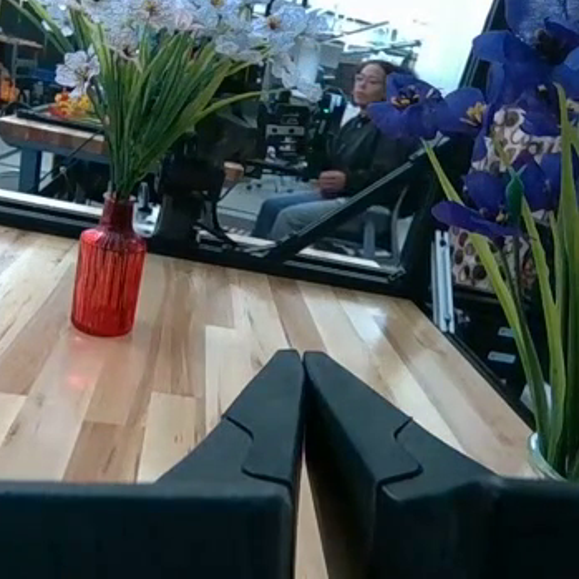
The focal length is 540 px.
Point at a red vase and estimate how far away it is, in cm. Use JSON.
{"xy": [108, 272], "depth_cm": 48.1}
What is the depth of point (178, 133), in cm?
44.8
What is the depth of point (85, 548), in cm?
3.5
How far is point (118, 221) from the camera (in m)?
0.48
